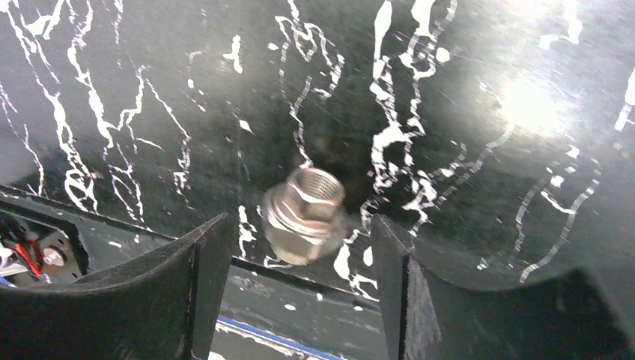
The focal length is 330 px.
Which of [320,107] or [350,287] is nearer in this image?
[320,107]

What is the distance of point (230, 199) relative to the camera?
19.5cm

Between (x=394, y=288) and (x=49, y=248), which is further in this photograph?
(x=49, y=248)

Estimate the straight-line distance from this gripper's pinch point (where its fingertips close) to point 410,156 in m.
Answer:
0.059

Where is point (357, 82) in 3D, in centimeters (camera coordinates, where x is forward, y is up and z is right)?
(14.1, 4.4, 1.7)

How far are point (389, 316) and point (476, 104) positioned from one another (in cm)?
9.0

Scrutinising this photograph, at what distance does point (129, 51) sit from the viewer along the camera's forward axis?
0.544 feet

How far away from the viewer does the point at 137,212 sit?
0.744 ft

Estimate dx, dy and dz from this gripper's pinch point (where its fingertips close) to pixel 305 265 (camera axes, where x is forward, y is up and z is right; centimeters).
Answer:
(5.5, -3.4, 0.0)

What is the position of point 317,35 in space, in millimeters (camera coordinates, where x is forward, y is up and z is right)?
(136, 62, 0)

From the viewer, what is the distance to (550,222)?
14.6 centimetres

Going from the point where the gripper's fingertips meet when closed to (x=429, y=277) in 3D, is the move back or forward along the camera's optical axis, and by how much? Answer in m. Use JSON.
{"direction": "back", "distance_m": 0.073}

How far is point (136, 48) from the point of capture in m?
0.164

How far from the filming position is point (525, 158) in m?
0.136

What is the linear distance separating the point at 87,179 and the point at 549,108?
0.272 meters

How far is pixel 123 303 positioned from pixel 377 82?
0.119 meters

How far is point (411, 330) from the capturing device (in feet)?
0.290

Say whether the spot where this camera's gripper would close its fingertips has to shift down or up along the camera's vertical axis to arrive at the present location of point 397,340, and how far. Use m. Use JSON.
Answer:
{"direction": "down", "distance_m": 0.033}

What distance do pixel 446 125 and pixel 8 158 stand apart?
304 millimetres

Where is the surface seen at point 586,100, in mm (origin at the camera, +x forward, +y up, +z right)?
(120, 31, 101)

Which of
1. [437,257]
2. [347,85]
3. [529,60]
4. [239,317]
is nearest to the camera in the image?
[437,257]

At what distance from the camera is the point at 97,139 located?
0.668ft

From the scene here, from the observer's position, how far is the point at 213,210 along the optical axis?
204 mm

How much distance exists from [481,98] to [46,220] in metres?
0.324

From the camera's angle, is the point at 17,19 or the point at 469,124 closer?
the point at 469,124

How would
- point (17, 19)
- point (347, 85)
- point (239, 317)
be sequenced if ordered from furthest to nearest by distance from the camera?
point (239, 317) → point (17, 19) → point (347, 85)

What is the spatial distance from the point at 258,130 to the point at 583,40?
0.448 ft
